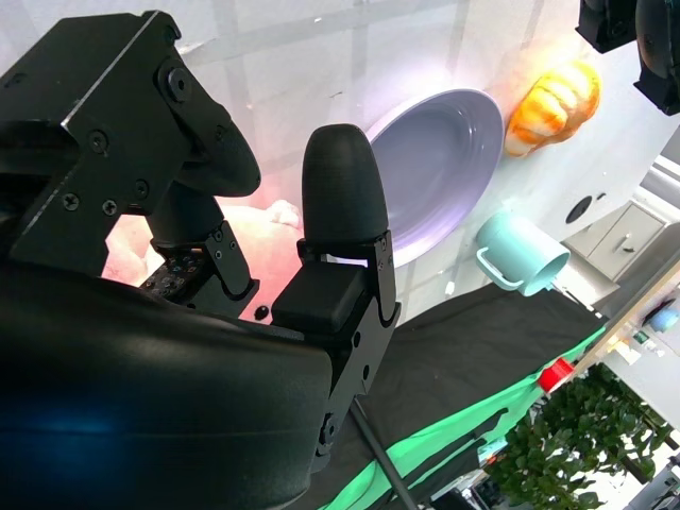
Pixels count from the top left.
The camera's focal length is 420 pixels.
Q1. Could you check which is nearer to the camera, the point at (254,54) or the point at (513,490)?
A1. The point at (254,54), it seems.

Q2. Checking: how far is the point at (622,104) from my camera right now? (Unit: mm)
A2. The point at (622,104) sits about 531 mm away.

Q3. is the point at (267,374) further away than 43 mm from cam
(Y/N)
A3. Y.

Q4. Which of the point at (546,462) and the point at (409,197) is the camera farther from?
A4. Looks like the point at (546,462).

Q5. Need depth of the point at (335,99) from the camera. (Unit: mm)
A5. Roughly 298 mm.

Q6. Tell me how far it is between the point at (546,462) and the point at (335,99). (Unit: mm)
A6. My estimate is 4246 mm.

